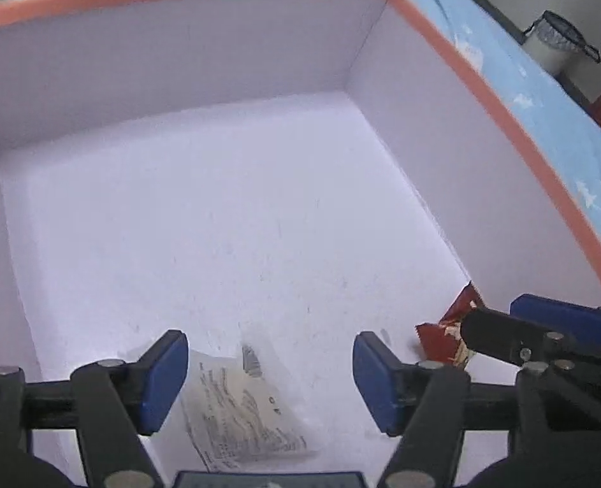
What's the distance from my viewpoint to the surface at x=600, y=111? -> 135.8 centimetres.
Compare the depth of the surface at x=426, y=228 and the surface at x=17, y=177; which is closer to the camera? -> The surface at x=17, y=177.
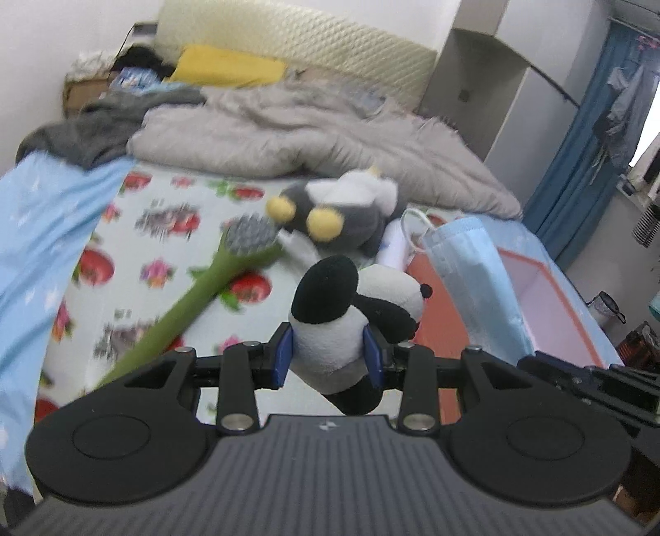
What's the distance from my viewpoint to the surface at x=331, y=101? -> 99.8 centimetres.
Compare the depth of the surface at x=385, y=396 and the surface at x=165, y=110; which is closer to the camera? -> The surface at x=385, y=396.
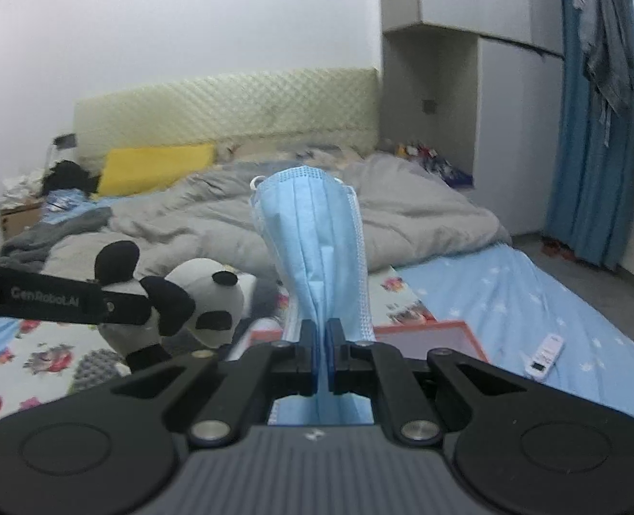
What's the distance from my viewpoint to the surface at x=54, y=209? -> 143.8 centimetres.
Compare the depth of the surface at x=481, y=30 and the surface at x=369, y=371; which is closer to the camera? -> The surface at x=369, y=371.
